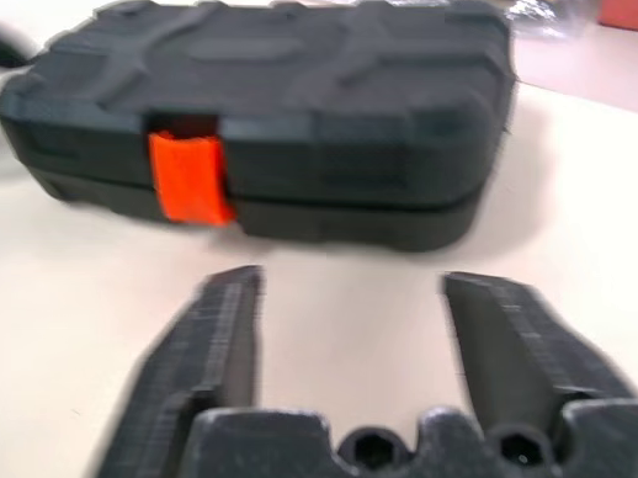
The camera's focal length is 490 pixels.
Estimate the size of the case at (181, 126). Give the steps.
Real size ≈ 21.8 cm
Edge pixels: (1, 127), (506, 125)
Apparent size = √((506 - 1)² + (127 - 125)²) = 505 px
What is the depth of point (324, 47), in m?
0.214
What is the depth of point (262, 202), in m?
0.195
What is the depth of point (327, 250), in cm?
21.2
